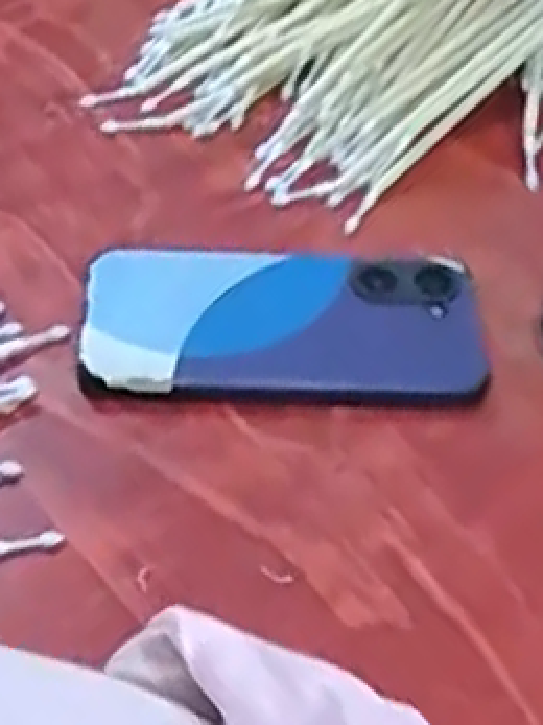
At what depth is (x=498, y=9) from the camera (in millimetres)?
618

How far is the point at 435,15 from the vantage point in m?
0.613

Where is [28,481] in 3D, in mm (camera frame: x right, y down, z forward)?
(-93, 46, 448)

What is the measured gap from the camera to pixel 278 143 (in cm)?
58.0

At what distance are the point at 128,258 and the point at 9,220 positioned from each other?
0.226ft

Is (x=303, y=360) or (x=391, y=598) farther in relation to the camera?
(x=303, y=360)

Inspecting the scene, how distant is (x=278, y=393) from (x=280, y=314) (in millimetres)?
38

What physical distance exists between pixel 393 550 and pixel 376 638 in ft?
0.118

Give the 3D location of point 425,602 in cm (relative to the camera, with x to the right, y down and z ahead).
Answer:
(5.3, 8.4, 42.1)

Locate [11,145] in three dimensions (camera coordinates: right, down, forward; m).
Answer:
(-0.128, -0.107, 0.576)

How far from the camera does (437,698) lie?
0.401 meters

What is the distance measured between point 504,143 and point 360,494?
0.225 metres

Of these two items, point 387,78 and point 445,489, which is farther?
point 387,78

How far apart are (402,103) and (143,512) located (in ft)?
0.866

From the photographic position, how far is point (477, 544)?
0.443 m

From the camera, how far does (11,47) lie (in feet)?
2.075

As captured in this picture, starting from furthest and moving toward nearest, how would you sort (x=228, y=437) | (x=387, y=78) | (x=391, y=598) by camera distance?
(x=387, y=78) → (x=228, y=437) → (x=391, y=598)

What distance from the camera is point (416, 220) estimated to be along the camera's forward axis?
22.33 inches

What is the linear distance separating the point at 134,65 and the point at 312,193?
0.129 m

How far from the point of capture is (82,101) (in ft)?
1.990

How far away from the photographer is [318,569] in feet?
1.409

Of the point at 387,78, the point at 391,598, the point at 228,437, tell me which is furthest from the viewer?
the point at 387,78

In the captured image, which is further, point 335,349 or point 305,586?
point 335,349
